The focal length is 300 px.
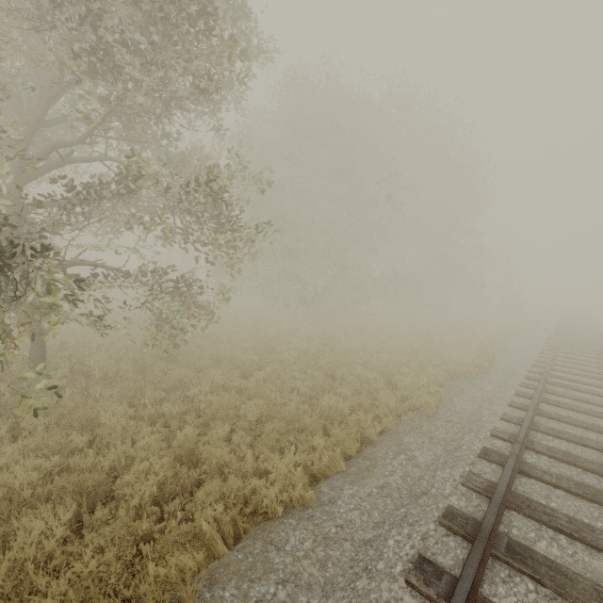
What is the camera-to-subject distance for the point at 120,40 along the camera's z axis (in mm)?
5930

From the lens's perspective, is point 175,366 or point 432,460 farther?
point 175,366

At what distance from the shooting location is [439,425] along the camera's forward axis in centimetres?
653

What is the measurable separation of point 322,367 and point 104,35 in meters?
9.62

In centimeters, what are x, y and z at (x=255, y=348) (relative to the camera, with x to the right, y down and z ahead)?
(-187, 190, 1231)

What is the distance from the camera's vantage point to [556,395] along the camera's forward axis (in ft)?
27.2

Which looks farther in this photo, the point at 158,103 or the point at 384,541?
the point at 158,103

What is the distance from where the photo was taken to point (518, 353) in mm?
13539

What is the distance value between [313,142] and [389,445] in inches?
670

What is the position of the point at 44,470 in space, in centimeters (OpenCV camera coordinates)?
(-403, 266, 473)

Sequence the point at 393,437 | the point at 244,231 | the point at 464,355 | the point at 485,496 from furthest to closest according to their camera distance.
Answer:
1. the point at 464,355
2. the point at 244,231
3. the point at 393,437
4. the point at 485,496

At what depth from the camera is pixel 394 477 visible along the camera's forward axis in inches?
188

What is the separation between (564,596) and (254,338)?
1181 cm

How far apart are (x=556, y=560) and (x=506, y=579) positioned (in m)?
0.77

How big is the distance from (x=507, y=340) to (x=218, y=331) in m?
15.3

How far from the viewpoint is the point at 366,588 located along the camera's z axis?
9.63ft

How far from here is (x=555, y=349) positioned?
13180 mm

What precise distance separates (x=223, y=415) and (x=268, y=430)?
1283mm

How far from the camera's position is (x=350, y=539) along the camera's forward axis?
3.61 meters

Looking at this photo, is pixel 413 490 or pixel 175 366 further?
pixel 175 366

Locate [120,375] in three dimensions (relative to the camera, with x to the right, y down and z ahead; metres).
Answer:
(-5.03, 2.05, 8.37)

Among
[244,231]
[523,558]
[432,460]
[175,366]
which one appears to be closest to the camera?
[523,558]
